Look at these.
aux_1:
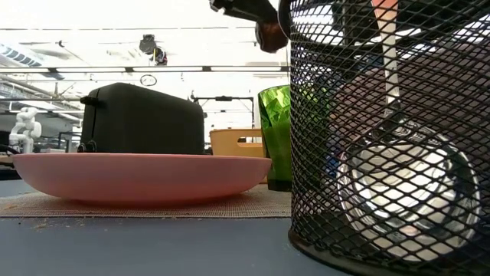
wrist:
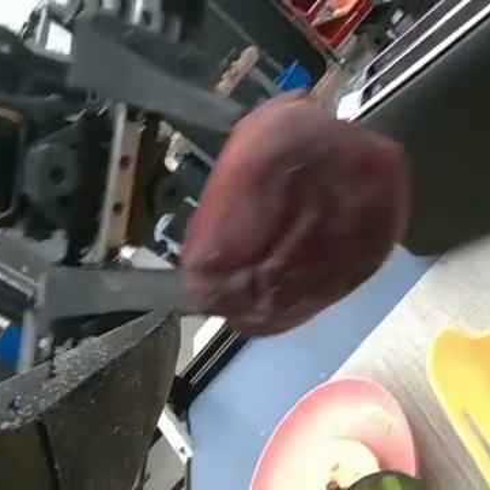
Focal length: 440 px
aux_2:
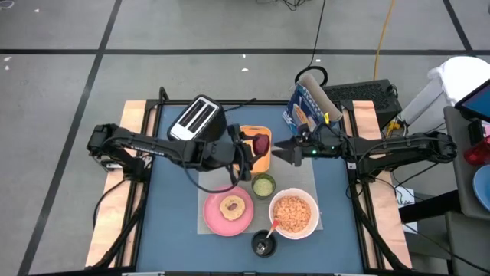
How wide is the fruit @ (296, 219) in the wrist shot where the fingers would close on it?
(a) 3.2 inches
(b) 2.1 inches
(b)
